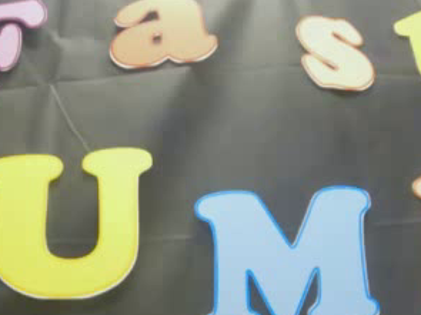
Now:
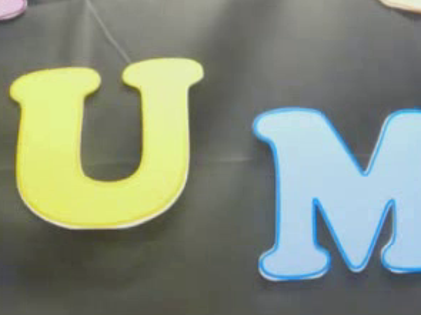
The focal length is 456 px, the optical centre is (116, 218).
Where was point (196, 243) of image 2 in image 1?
[147, 308]
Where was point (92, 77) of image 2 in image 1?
[55, 164]
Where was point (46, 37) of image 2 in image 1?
[15, 120]
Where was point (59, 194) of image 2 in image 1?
[27, 268]
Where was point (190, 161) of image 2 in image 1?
[140, 241]
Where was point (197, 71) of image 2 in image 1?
[147, 160]
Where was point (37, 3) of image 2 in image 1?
[7, 87]
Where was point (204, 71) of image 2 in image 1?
[153, 160]
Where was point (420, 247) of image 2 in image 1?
[343, 306]
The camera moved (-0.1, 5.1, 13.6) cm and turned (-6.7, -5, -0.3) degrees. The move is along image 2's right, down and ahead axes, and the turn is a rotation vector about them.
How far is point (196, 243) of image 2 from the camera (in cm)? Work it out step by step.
Match in image 1: (147, 308)
Lens distortion: too large to triangulate
Depth by eye ≈ 73.6 cm
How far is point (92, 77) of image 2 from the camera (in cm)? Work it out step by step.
Match in image 1: (55, 164)
Lens distortion: too large to triangulate
Depth by eye ≈ 82.3 cm
